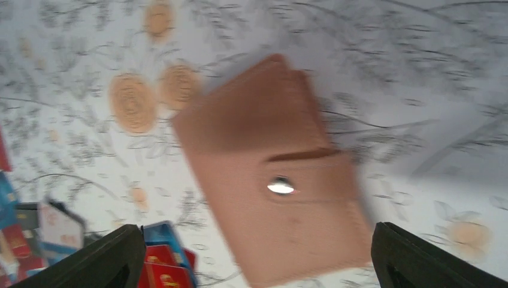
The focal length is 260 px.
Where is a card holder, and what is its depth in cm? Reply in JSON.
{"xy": [251, 132], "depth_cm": 12.8}
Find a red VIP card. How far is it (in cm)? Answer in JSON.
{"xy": [166, 276], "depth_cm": 19.2}
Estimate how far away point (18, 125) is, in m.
0.221
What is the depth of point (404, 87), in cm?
10.7
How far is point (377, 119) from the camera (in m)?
0.114
